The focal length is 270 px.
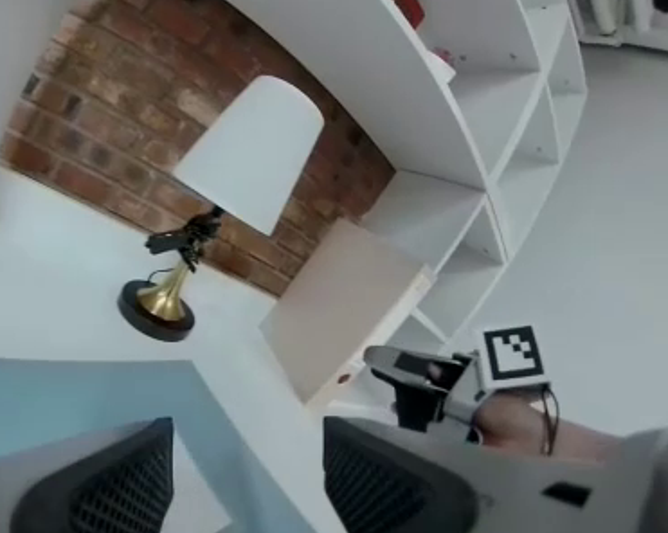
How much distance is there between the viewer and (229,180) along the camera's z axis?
0.939ft

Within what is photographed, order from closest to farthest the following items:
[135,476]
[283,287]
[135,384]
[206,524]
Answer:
[135,476] < [206,524] < [135,384] < [283,287]

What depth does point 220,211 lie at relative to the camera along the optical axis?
0.356 m

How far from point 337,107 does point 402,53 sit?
0.305 m

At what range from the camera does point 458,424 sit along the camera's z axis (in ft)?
0.800

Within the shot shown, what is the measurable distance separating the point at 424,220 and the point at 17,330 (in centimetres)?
66.5

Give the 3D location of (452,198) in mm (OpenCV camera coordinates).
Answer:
(235, -131, 543)

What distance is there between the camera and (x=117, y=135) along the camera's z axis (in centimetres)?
36.7

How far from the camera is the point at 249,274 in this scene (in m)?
0.647

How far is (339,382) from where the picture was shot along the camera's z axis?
0.481 meters

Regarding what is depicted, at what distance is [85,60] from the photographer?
0.280 metres

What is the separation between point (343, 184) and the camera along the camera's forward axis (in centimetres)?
69.3

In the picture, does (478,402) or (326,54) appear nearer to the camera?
(478,402)

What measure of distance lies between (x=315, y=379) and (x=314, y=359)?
0.039m

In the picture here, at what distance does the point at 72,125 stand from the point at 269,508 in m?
0.624

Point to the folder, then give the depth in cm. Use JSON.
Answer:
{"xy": [344, 301], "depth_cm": 52.0}

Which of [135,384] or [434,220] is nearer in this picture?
[135,384]

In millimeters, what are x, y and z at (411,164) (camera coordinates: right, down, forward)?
(176, -222, 610)
